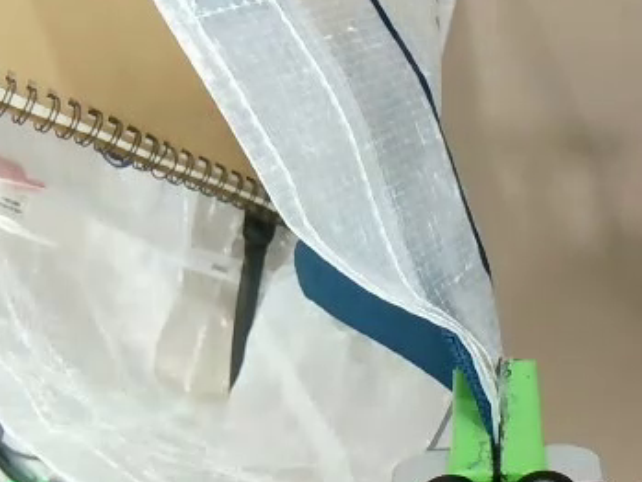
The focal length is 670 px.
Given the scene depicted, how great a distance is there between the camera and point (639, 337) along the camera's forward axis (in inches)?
12.35

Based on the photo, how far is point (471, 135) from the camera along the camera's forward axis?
35.0cm

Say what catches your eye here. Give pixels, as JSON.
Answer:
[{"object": "bag", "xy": [275, 39]}]

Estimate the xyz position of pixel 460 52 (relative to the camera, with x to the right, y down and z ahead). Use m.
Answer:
(0.075, -0.104, 0.353)

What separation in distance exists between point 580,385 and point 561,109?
14.5 cm

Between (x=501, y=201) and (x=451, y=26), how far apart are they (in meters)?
0.102

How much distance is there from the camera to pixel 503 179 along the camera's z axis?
13.50 inches

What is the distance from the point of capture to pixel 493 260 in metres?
0.342

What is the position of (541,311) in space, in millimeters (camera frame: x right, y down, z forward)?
(114, 36, 332)

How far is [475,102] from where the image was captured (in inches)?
13.77

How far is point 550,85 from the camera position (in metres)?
0.335

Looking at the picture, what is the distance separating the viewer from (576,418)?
0.322 m

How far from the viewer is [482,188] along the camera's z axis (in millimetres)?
347
